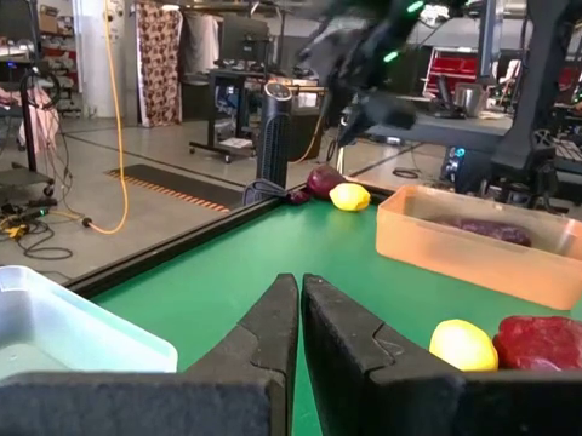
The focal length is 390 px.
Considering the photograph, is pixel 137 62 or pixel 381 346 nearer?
pixel 381 346

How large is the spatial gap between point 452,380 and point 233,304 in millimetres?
388

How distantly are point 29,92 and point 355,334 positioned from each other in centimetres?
359.8

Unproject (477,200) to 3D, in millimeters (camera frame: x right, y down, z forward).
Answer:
(301, -28, 658)

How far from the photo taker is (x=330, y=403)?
0.249ft

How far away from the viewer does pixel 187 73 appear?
562.2 centimetres

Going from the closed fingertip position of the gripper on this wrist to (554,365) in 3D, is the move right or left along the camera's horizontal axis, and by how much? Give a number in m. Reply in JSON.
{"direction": "right", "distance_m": 0.194}

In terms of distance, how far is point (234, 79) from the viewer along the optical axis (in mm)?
4129

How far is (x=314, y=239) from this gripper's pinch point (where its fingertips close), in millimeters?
483

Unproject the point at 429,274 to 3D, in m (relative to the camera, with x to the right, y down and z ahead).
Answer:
(0.180, 0.074, 0.524)

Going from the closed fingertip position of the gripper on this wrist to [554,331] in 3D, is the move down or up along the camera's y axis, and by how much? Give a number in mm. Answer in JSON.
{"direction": "down", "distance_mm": 70}

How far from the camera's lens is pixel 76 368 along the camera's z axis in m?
0.295

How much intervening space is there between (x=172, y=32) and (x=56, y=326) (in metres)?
5.918

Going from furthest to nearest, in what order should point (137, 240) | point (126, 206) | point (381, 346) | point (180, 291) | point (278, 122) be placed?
point (126, 206)
point (137, 240)
point (278, 122)
point (180, 291)
point (381, 346)

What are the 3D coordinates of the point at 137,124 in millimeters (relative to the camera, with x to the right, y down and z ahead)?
(-2304, -1408, 5740)

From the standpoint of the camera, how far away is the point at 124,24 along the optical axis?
16.860ft

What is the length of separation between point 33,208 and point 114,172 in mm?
1091

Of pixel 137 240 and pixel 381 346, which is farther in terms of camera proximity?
pixel 137 240

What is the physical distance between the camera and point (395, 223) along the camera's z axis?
537 millimetres

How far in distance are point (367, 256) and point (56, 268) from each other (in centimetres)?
204.9

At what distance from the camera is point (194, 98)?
590.4 centimetres

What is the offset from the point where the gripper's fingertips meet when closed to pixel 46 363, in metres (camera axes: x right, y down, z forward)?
(-0.199, 0.097, 0.189)

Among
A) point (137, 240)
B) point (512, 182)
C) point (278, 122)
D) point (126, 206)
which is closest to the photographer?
point (512, 182)

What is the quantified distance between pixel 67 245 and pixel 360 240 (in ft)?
7.425

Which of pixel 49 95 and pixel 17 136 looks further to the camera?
pixel 17 136

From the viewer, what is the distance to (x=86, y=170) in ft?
12.156

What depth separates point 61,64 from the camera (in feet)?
16.500
